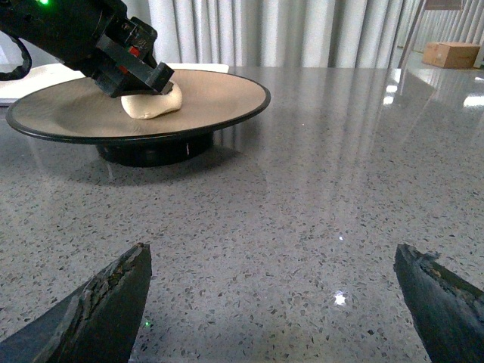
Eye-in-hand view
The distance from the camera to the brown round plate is 11.1 inches.
